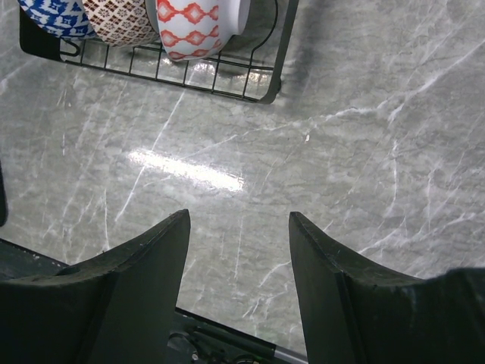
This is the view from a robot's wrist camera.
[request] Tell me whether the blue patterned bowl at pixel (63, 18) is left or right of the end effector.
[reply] left
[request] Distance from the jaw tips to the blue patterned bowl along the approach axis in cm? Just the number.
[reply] 20.8
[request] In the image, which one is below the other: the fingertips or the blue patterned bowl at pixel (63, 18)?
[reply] the fingertips
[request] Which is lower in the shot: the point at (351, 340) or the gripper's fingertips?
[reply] the point at (351, 340)
